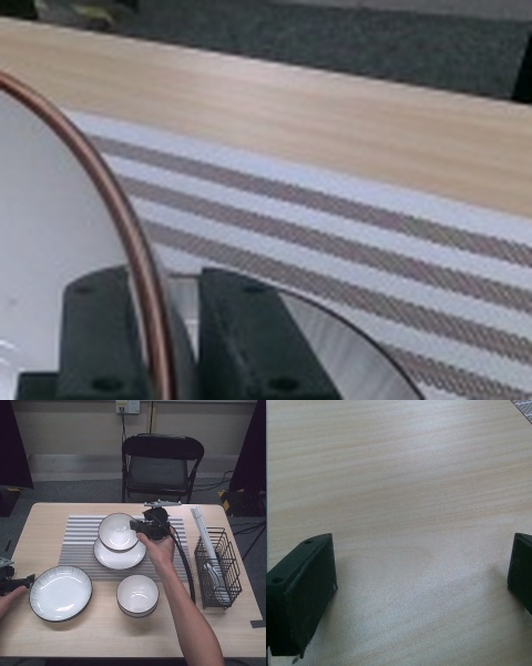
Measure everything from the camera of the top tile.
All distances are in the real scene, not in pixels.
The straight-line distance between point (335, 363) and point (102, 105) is 22.4 cm.
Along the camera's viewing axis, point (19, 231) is 15.9 cm out.
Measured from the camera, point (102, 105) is 42.9 cm away.
